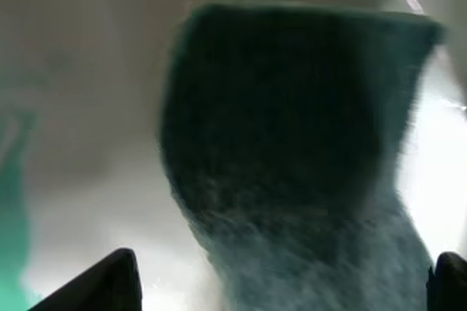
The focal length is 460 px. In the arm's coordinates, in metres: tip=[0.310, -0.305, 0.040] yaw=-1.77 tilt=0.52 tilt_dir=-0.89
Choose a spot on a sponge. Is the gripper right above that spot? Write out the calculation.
Sponge: pixel (334, 277)
Spot straight below the gripper: (256, 245)
Error right in the image: about 0.019 m
Error up in the image: about -0.008 m
Image right, in the arm's axes = (cos(yaw), sin(yaw)) = (cos(-1.77), sin(-1.77)) = (-0.198, -0.980)
Image up, in the arm's axes = (-sin(yaw), cos(yaw)) = (0.980, -0.198)
Move = error right * image right + error up * image up = 0.019 * (-0.198, -0.980) + (-0.008) * (0.980, -0.198) = (-0.012, -0.017) m
New position = tip + move = (0.310, -0.305) + (-0.012, -0.017) = (0.298, -0.322) m
Distance to move = sqrt((-0.012)^2 + (-0.017)^2) = 0.021 m
Lined up (within 0.02 m)? 0.021 >= 0.02, so no
